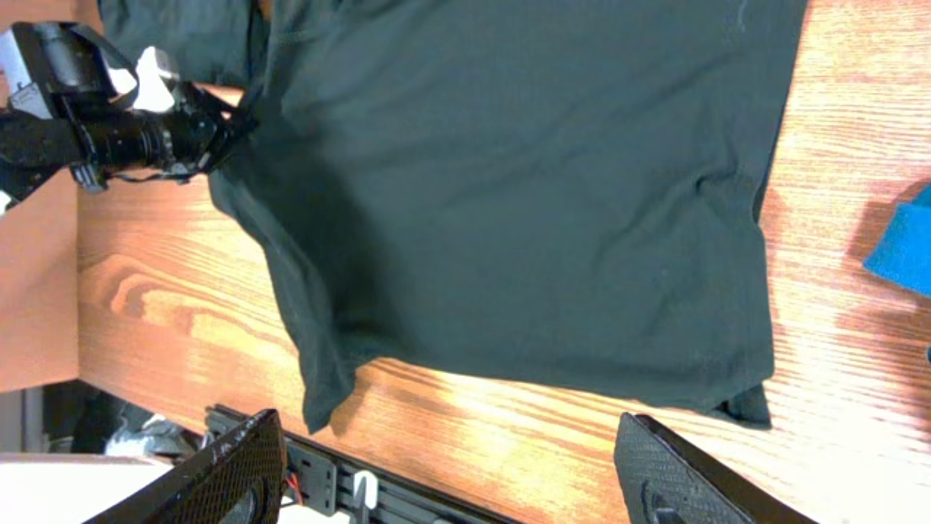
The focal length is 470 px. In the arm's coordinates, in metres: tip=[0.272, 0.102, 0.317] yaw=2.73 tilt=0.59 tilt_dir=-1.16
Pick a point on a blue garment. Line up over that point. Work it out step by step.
Blue garment: pixel (899, 259)
Where the gripper would land: (636, 289)
Offset right in the image ≈ 0.158 m
Offset up in the image ≈ 0.029 m
Image right, in the arm's axes = (cos(yaw), sin(yaw)) = (cos(2.73), sin(2.73)) = (-0.916, 0.400)
Image up, in the arm's axes = (-sin(yaw), cos(yaw)) = (-0.400, -0.916)
Move = offset right × image right + offset up × image up = 0.158 × (-0.916, 0.400) + 0.029 × (-0.400, -0.916) = (-0.156, 0.037) m
New position = tip + move = (0.272, 0.102) + (-0.156, 0.037) = (0.116, 0.139) m
Length of the move = √((-0.156)² + 0.037²) = 0.160 m
Lined up before the move (within 0.02 m)? 0.160 ≥ 0.02, so no
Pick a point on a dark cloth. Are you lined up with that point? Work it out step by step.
Dark cloth: pixel (492, 181)
Where the gripper would land: (636, 289)
Offset right in the image ≈ -0.131 m
Offset up in the image ≈ 0.096 m
Image right, in the arm's axes = (cos(yaw), sin(yaw)) = (cos(2.73), sin(2.73)) = (-0.916, 0.400)
Image up, in the arm's axes = (-sin(yaw), cos(yaw)) = (-0.400, -0.916)
Move = offset right × image right + offset up × image up = -0.131 × (-0.916, 0.400) + 0.096 × (-0.400, -0.916) = (0.082, -0.140) m
New position = tip + move = (0.272, 0.102) + (0.082, -0.140) = (0.354, -0.038) m
Length of the move = √(0.082² + (-0.140)²) = 0.162 m
Lined up (within 0.02 m)? 0.162 ≥ 0.02, so no
